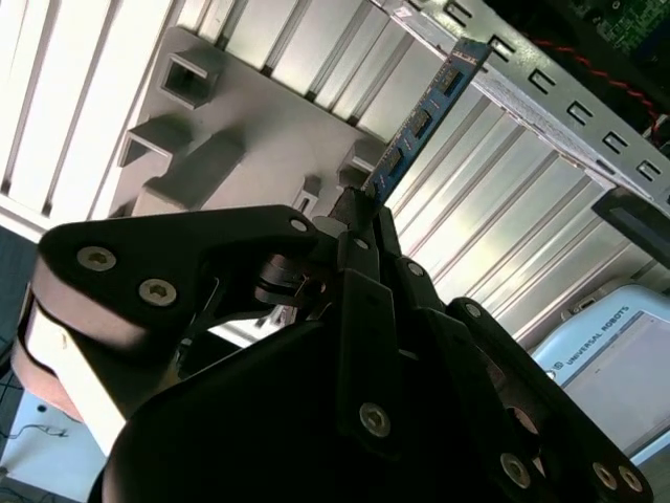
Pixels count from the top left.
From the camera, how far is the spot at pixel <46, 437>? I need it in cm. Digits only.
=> 161.1
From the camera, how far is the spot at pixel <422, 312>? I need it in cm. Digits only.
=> 10.6
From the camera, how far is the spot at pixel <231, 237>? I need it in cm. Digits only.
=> 9.8
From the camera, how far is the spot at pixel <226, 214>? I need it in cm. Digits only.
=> 10.5
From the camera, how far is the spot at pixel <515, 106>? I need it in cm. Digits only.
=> 25.3
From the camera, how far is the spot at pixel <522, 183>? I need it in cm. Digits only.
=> 36.2
